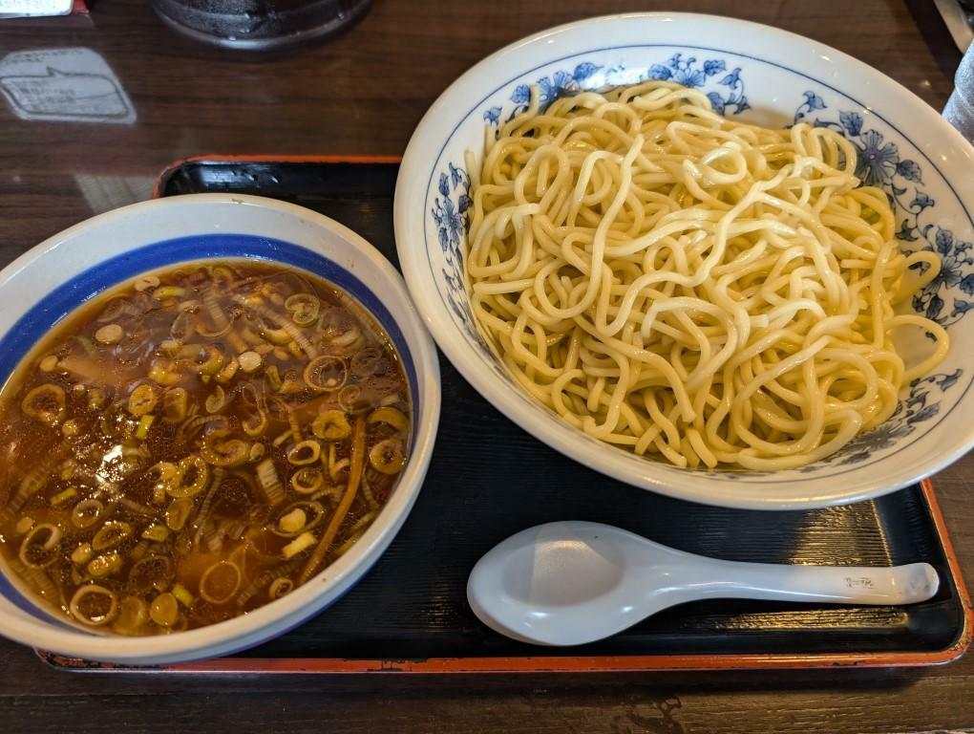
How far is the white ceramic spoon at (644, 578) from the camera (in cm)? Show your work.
Edges: (466, 584), (941, 584)
Real size across the line of sight: about 17.5 cm
Size in pixels = 941 - 466 = 475 px
Focal length: about 770 px
Distance = focal length * real size / size in pixels = 770 * 17.5 / 475 = 28.4 cm
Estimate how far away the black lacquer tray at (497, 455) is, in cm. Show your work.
Edges: (191, 664), (935, 664)
Real size across the line of sight: about 28.3 cm
Size in pixels = 935 - 191 = 744 px
Distance = focal length * real size / size in pixels = 770 * 28.3 / 744 = 29.3 cm
